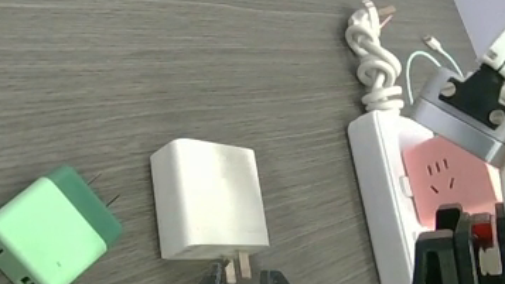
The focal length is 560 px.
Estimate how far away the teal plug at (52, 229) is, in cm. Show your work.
True size: about 4.8 cm
Endpoints: (4, 272), (94, 194)
Size in pixels = sqrt((94 - 4)^2 + (272 - 194)^2) = 119 px
Depth = focal length * true size / size in pixels = 560 * 4.8 / 119 = 22.6 cm
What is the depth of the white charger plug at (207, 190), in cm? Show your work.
True size: about 6.2 cm
Endpoints: (202, 142), (216, 259)
Size in pixels = sqrt((216 - 202)^2 + (259 - 142)^2) = 118 px
Depth = focal length * true size / size in pixels = 560 * 6.2 / 118 = 29.4 cm
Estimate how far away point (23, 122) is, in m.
0.258
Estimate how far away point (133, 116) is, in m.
0.301
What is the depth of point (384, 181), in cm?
39.8
